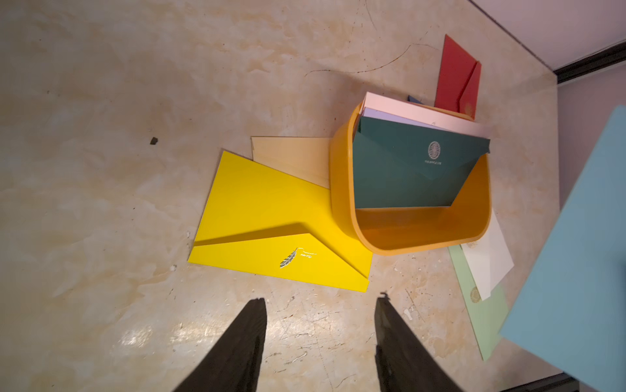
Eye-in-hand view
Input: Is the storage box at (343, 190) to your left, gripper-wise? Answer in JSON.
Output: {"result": false}
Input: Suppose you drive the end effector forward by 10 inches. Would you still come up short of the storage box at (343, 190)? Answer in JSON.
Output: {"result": false}
